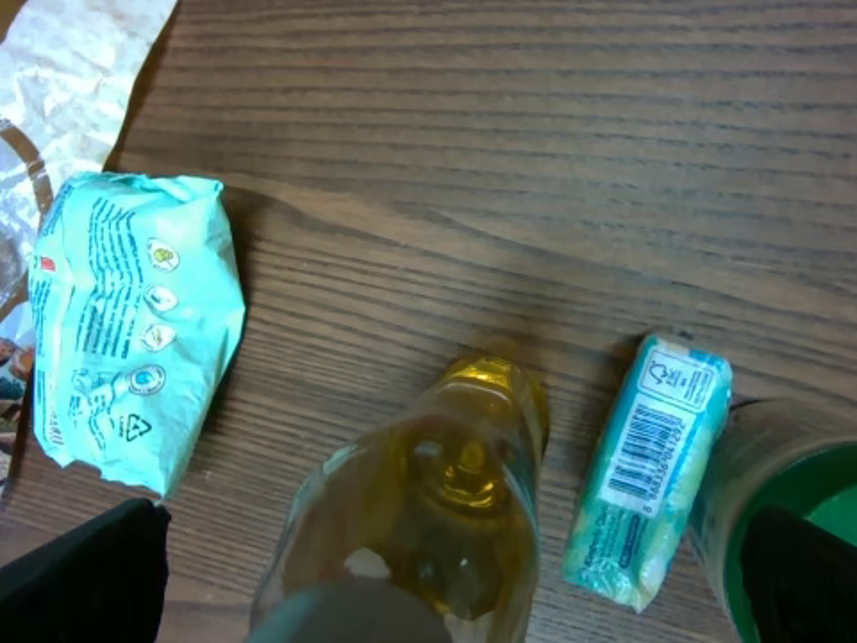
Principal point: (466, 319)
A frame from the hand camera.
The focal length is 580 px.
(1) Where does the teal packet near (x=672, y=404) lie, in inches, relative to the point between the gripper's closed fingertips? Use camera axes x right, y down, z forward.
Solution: (2.2, -0.5, 2.3)
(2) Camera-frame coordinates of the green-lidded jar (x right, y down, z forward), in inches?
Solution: (3.1, 1.3, 5.4)
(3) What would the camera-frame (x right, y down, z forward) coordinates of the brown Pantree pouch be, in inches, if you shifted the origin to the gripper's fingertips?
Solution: (-6.4, -5.0, 4.5)
